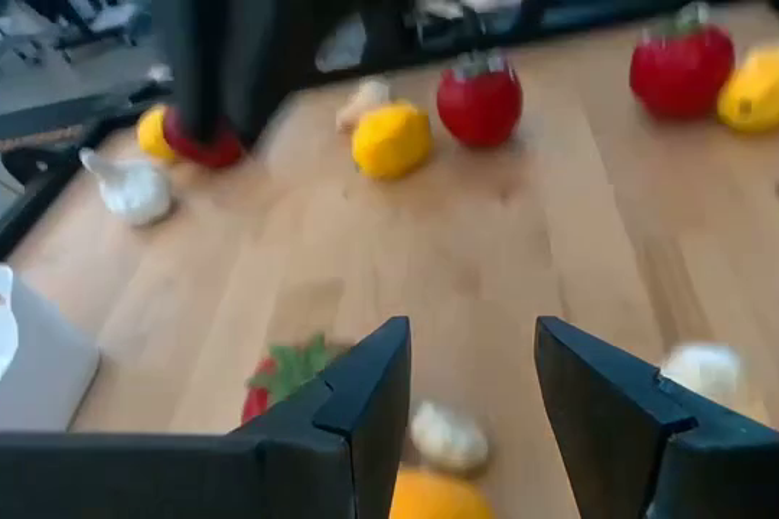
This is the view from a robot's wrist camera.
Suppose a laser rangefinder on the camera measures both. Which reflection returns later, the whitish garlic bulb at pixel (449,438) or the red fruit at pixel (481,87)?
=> The red fruit
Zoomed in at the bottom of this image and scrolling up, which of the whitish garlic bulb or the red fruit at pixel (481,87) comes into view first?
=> The whitish garlic bulb
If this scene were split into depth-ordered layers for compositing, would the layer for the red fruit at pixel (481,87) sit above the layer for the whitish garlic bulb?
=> No
